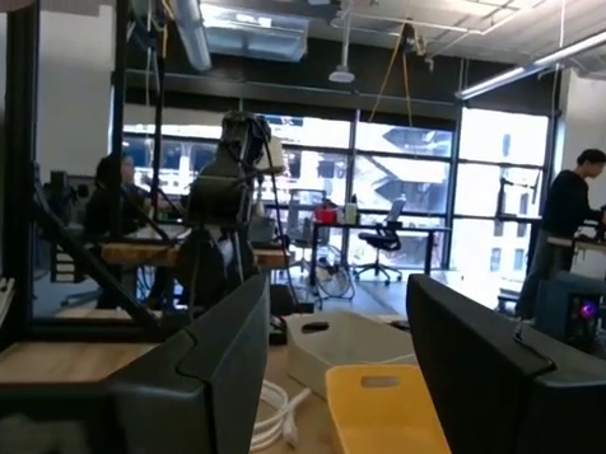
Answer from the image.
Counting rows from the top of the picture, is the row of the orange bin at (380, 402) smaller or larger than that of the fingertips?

The row number is larger for the orange bin at (380, 402).

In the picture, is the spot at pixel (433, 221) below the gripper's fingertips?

No.

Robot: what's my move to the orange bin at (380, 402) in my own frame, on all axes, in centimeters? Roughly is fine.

7 cm to the right, 31 cm down and 29 cm forward, gripper frame.

